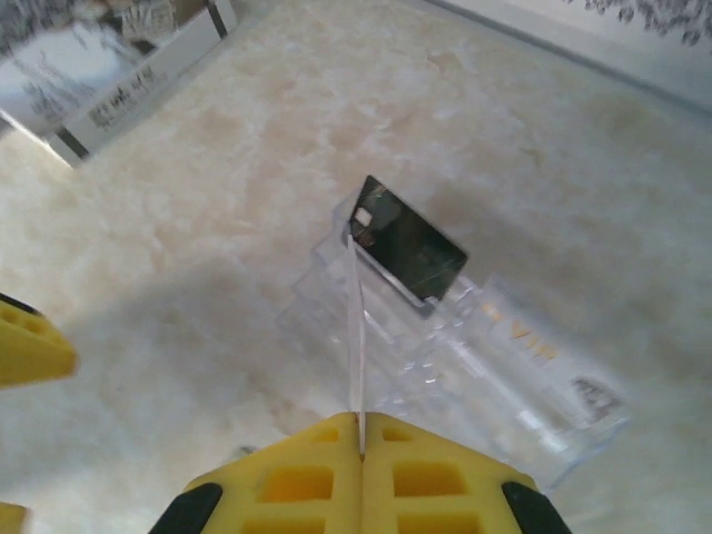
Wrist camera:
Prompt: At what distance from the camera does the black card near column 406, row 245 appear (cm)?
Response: Depth: 26.9 cm.

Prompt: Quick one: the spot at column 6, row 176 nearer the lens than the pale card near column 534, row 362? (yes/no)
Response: No.

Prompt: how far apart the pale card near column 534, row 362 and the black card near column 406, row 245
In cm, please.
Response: 9.8 cm

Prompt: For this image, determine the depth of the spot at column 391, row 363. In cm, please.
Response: The spot at column 391, row 363 sits about 33.3 cm away.

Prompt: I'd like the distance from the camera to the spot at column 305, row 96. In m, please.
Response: Looks like 0.478 m.

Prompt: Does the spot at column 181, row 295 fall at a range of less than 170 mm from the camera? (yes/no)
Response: No.

